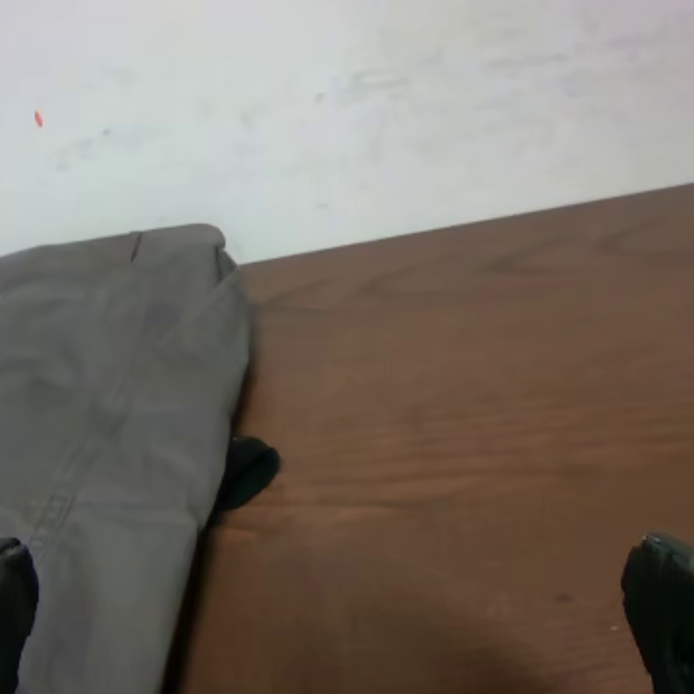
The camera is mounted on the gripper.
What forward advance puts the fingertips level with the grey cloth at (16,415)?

Approximately 0.224 meters

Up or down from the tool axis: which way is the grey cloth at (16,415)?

Down

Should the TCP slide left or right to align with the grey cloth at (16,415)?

Left

